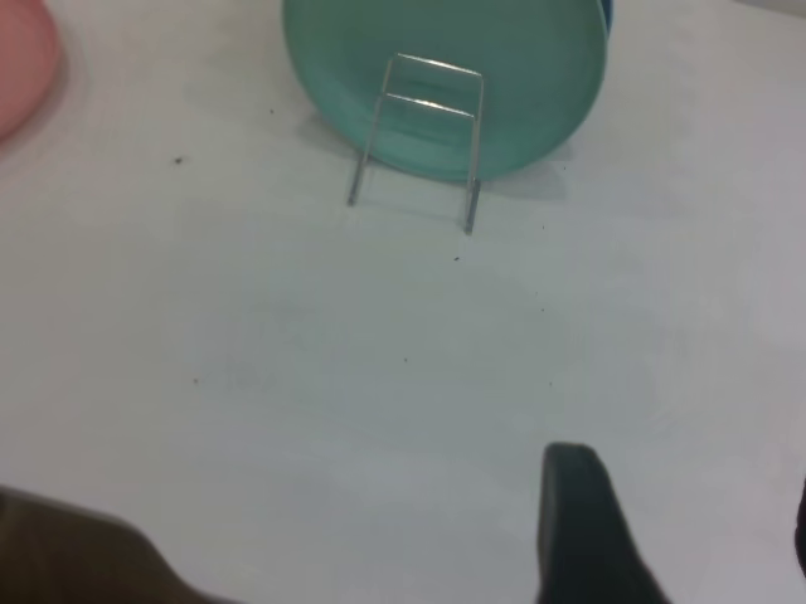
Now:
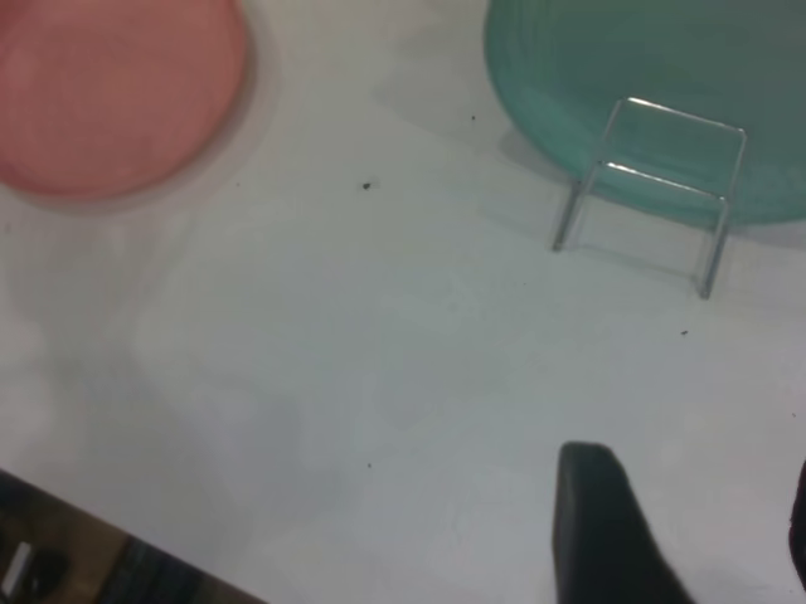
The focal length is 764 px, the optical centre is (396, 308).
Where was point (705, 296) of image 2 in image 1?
[468, 232]
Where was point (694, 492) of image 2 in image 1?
[477, 373]
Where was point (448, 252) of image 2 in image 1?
[259, 208]
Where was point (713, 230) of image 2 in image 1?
[469, 188]
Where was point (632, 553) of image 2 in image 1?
on the gripper
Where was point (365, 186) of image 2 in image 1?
[176, 161]
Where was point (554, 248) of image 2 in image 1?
[349, 201]
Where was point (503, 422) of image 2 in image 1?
[317, 335]
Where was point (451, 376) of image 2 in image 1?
[269, 304]
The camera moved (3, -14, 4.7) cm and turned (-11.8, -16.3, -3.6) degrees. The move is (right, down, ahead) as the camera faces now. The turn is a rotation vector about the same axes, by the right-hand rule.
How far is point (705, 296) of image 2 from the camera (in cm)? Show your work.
Match in image 1: (468, 232)
Lens distortion: small
Corrected for the turn = (468, 232) rotated by (11.8, 16.3, 3.6) degrees = (720, 67)
Shift in y = 67 - 296 = -229 px
Pixels from centre = 67 - 308 = -241 px
Depth = (focal length * move down - pixels from centre * move ahead) / shift = (764 * (-14) - (-241) * 4.7) / (-229) = (-10696 - (-1132.7)) / (-229) = -9563.3 / (-229) = 41.8 cm
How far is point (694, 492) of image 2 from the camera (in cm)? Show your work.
Match in image 1: (477, 373)
Lens distortion: small
Corrected for the turn = (477, 373) rotated by (11.8, 16.3, 3.6) degrees = (712, 226)
Shift in y = 226 - 492 = -266 px
Pixels from centre = 226 - 308 = -82 px
Depth = (focal length * move down - pixels from centre * move ahead) / shift = (764 * (-14) - (-82) * 4.7) / (-266) = (-10696 - (-385.4)) / (-266) = -10310.6 / (-266) = 38.8 cm
